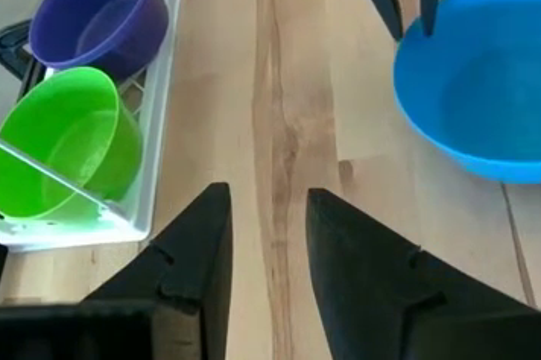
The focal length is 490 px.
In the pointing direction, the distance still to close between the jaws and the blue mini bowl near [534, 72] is 171 mm.
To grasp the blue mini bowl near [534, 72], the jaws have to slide right.
